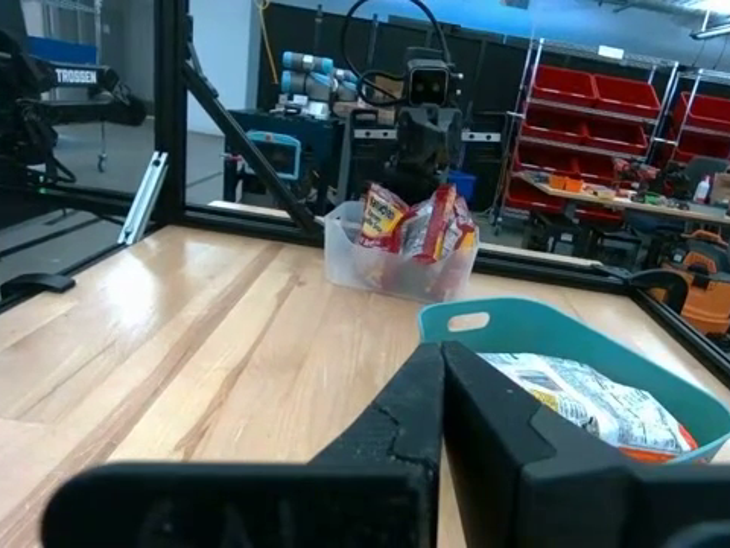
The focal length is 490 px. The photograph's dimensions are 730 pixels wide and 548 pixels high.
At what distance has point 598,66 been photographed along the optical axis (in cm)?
429.4

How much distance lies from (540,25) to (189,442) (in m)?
5.20

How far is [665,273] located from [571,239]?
91.02 inches

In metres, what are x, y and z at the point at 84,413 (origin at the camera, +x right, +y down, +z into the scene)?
(-0.193, 0.096, 0.345)

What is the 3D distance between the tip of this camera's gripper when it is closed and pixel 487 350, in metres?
0.35

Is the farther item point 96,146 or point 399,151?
point 96,146

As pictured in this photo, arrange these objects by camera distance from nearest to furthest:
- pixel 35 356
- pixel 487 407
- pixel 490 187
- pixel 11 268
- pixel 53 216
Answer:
1. pixel 487 407
2. pixel 35 356
3. pixel 11 268
4. pixel 53 216
5. pixel 490 187

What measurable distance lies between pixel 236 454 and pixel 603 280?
0.62 meters

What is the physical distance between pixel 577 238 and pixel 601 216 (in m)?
0.32

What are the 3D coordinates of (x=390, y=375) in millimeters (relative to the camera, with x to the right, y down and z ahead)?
(23, 91, 440)

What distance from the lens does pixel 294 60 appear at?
266.1 centimetres

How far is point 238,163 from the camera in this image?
2841 millimetres

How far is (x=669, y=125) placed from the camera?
4200 mm

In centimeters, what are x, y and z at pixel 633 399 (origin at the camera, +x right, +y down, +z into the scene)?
(17.2, 8.0, 30.3)

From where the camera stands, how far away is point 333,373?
1.415ft

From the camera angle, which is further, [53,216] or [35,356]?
[53,216]

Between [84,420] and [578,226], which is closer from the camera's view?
[84,420]

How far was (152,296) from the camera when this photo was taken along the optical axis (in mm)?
528

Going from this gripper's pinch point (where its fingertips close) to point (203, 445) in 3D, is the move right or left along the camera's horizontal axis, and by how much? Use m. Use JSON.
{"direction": "left", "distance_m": 0.124}

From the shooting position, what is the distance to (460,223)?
0.59m

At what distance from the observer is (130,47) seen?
4.72 meters

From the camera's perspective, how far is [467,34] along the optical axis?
14.678 feet

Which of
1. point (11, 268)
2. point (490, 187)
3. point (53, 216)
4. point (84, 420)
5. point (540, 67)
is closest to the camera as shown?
point (84, 420)

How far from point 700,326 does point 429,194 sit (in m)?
2.73

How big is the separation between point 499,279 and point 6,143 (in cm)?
75.1

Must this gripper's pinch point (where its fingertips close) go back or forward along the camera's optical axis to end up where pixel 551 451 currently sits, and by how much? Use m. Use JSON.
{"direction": "back", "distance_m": 0.050}

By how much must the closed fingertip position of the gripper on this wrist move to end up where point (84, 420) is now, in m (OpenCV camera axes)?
(-0.205, 0.080, 0.229)
